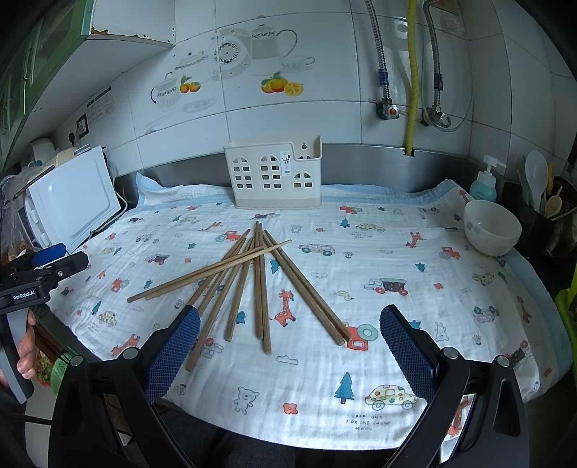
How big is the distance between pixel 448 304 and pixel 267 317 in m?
0.227

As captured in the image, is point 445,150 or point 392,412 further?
point 445,150

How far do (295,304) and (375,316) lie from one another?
9.4cm

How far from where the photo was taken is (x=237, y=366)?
19.3cm

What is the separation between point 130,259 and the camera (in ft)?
1.190

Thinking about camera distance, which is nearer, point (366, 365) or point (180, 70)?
point (366, 365)

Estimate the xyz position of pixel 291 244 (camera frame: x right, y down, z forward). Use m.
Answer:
(0.007, -0.001, 0.354)

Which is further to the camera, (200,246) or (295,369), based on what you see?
(200,246)

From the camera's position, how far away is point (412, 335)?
0.075m

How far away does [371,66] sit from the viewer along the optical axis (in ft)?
1.182

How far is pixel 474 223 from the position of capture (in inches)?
10.58

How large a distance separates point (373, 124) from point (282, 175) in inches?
10.57

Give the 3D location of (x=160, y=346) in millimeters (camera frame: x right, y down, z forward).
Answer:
(-49, 39, 69)

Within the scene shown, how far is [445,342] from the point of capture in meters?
0.179

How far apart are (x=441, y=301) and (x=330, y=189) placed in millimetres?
361

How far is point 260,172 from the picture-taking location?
0.421 m

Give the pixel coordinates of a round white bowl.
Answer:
(492, 228)

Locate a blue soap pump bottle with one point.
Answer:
[483, 184]

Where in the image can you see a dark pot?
(564,233)

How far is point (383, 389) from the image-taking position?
158 mm

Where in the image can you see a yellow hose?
(413, 71)
